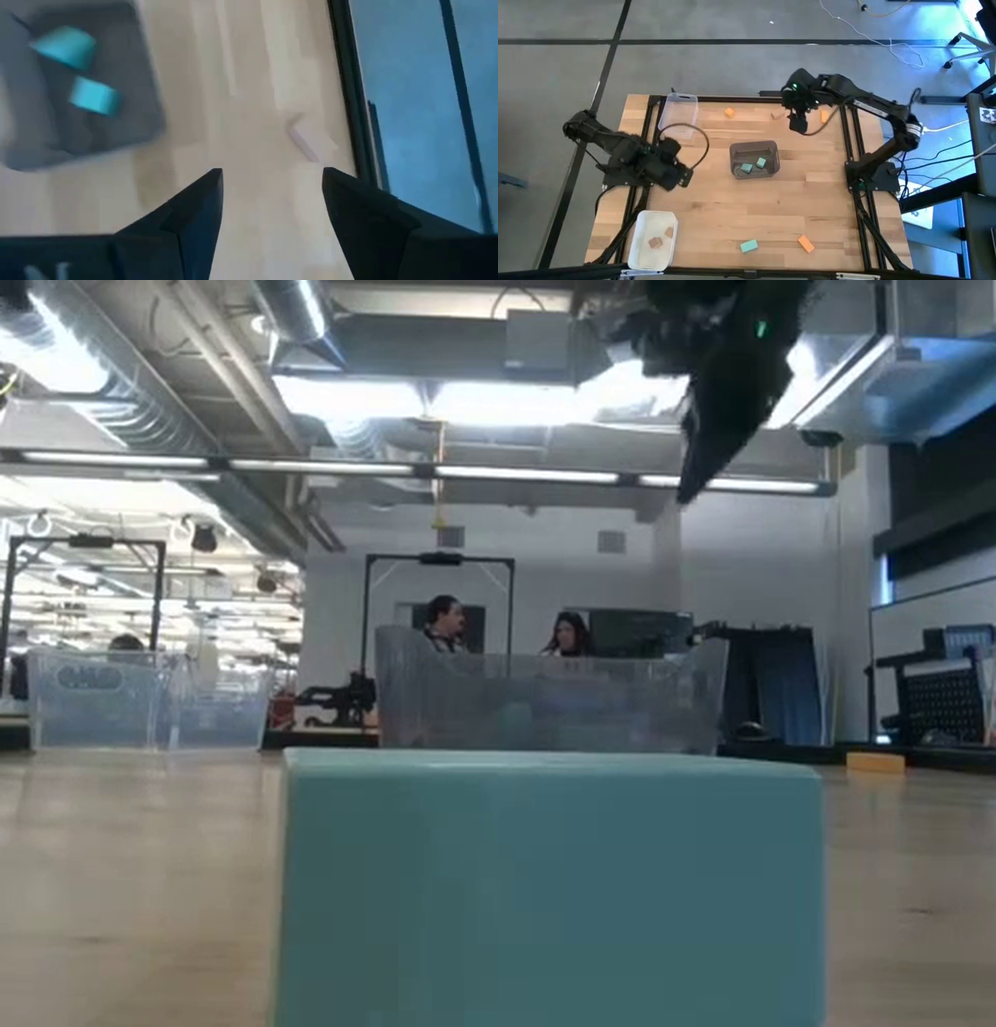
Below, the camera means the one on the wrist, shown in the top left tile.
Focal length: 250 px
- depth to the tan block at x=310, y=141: 0.322 m
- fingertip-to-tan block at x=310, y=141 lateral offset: 0.068 m to the right
